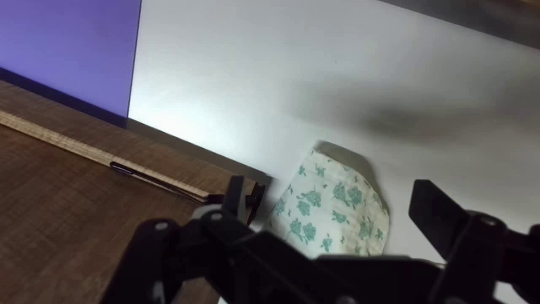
cloth in frame: Yes
depth reading for pixel (120, 248): 21.0 cm
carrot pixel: Not visible
